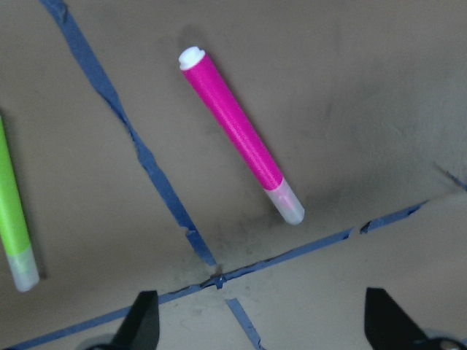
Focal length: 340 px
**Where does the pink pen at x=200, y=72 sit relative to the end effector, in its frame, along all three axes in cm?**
3.0 cm to the left; 11.0 cm up; 2.2 cm forward

